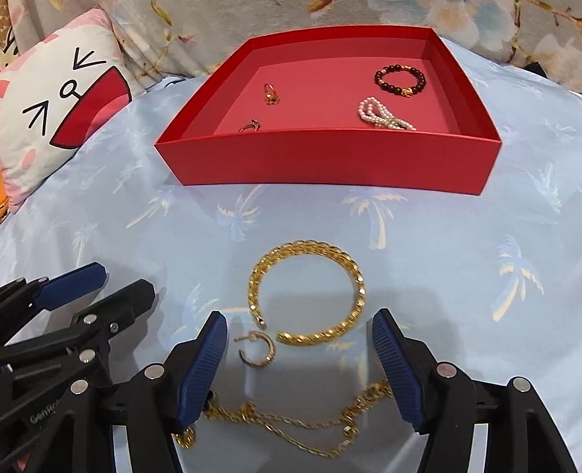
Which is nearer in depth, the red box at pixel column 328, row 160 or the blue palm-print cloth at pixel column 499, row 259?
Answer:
blue palm-print cloth
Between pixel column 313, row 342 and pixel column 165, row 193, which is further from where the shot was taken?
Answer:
pixel column 165, row 193
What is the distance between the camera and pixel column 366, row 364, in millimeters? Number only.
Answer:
109
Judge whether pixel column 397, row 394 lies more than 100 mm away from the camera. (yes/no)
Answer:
No.
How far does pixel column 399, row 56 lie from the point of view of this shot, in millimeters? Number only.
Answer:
281
